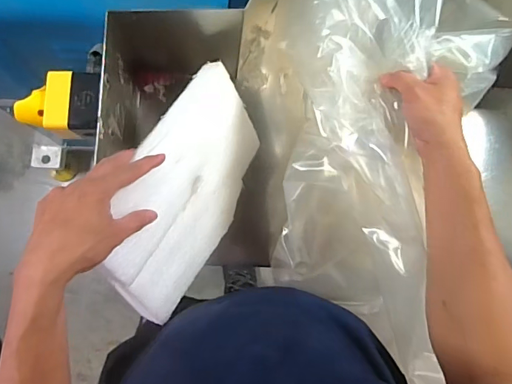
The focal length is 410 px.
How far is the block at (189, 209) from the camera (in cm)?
57.9
